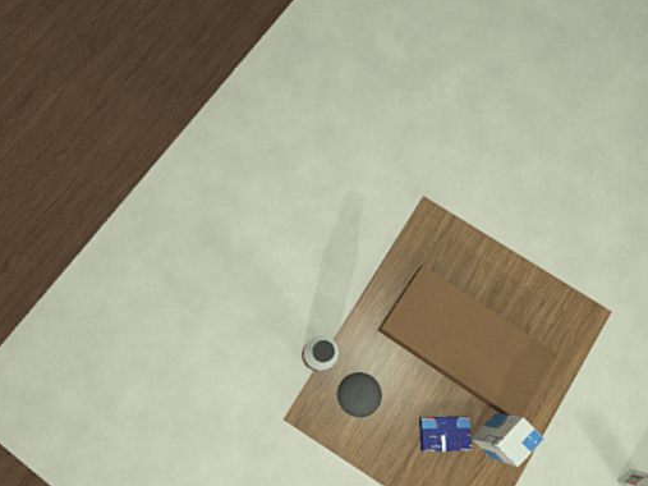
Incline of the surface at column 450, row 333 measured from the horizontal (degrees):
0
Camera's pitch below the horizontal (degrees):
77
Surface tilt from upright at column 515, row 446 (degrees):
90
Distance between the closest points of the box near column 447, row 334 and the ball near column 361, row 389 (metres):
0.07
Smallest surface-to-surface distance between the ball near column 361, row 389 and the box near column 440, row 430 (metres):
0.07
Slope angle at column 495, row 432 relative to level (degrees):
90
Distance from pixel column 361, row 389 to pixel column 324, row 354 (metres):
0.11
